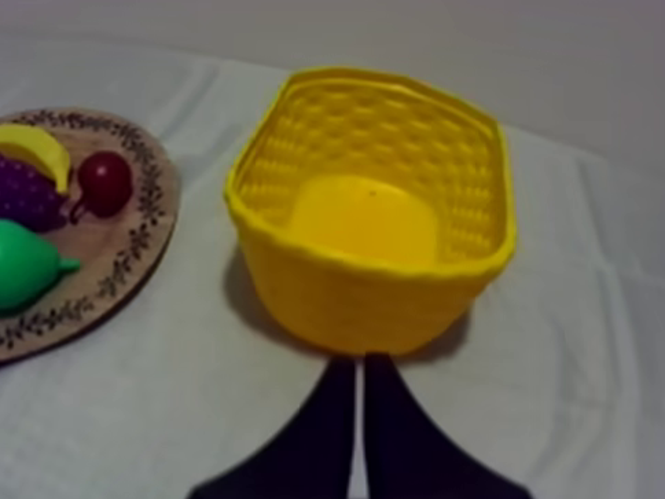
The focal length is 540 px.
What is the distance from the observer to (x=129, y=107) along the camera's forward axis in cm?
53.0

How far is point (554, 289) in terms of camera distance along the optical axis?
0.435 m

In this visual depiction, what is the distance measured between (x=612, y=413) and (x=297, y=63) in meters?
0.512

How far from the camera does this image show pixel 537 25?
0.540m

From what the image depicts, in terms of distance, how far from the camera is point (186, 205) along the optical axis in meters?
0.439

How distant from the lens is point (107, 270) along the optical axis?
0.368 m

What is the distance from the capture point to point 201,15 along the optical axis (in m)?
0.603

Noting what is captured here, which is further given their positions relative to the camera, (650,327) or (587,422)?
(650,327)

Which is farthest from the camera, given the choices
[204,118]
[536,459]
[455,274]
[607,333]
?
[204,118]

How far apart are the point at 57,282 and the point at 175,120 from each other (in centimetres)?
23.4

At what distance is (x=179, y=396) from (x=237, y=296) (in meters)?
0.091

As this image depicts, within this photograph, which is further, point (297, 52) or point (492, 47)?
point (297, 52)

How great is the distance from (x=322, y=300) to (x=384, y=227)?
0.160 meters

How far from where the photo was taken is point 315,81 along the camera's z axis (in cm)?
42.1

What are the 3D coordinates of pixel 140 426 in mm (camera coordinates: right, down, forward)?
(-118, 107, 298)

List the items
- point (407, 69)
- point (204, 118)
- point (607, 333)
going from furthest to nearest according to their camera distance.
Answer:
point (407, 69), point (204, 118), point (607, 333)

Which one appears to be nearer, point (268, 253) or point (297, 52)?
point (268, 253)

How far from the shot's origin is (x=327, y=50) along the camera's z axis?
60.7cm

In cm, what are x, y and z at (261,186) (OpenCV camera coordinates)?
(-5.1, -4.5, 38.2)

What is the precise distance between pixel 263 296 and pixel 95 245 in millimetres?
151

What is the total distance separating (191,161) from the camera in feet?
1.577

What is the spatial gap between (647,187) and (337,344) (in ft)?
1.573

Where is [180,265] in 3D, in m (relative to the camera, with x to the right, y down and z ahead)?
(-0.114, 0.012, 0.392)
